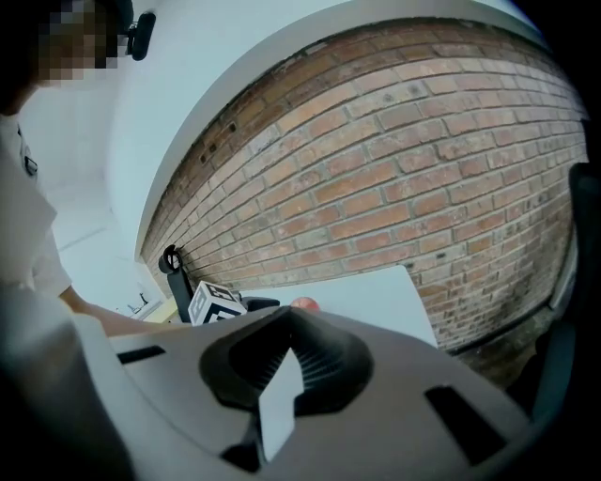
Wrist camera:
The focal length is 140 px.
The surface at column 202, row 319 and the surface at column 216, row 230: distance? about 0.497 metres
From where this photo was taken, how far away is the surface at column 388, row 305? about 0.275 metres
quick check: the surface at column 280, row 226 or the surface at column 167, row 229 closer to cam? the surface at column 280, row 226
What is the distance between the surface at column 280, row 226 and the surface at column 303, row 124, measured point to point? about 0.315 metres
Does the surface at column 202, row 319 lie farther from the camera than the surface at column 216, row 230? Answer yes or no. no
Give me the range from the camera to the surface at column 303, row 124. about 0.323 metres
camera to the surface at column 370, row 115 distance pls about 0.262 metres
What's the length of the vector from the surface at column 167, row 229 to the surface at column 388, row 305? about 1.225 metres
